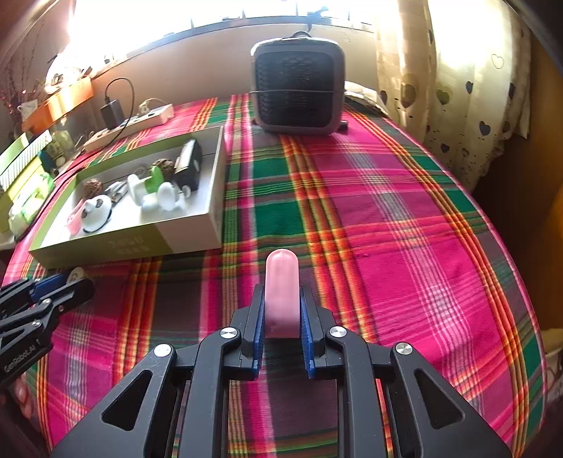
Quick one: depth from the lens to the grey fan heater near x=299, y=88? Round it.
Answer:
21 centimeters
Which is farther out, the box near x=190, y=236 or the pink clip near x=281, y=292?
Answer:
the box
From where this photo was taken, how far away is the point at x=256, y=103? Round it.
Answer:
24 centimeters
